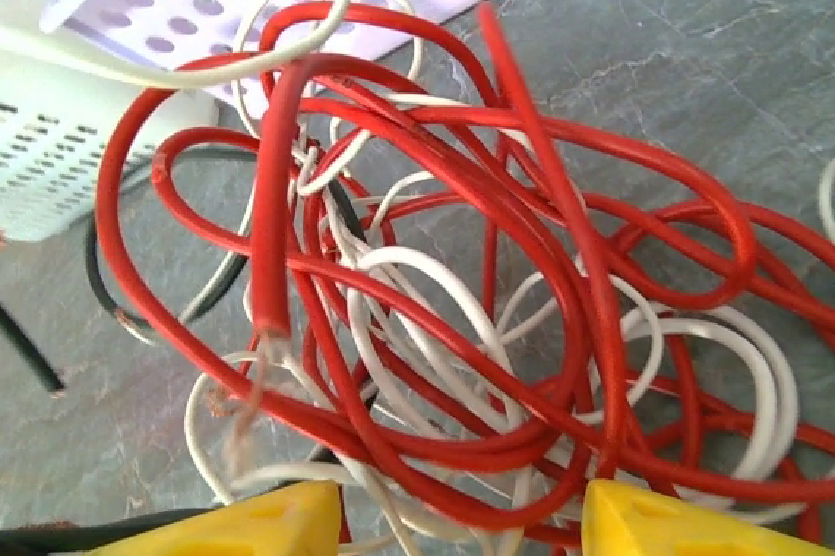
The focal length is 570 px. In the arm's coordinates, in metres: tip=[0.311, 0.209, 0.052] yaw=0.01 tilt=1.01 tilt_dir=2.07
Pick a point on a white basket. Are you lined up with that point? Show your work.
White basket: pixel (165, 6)
Spot straight below the gripper: (464, 508)
Error right in the image ≈ -0.093 m
Error up in the image ≈ 0.149 m
Image right, in the arm's axes = (cos(yaw), sin(yaw)) = (cos(0.01), sin(0.01)) = (1.000, 0.010)
Image up, in the arm's axes = (-sin(yaw), cos(yaw)) = (-0.010, 1.000)
Move = error right × image right + error up × image up = -0.093 × (1.000, 0.010) + 0.149 × (-0.010, 1.000) = (-0.094, 0.148) m
New position = tip + move = (0.311, 0.209) + (-0.094, 0.148) = (0.217, 0.357) m
Distance to move = √((-0.094)² + 0.148²) = 0.175 m
Lined up (within 0.02 m)? 0.175 ≥ 0.02, so no
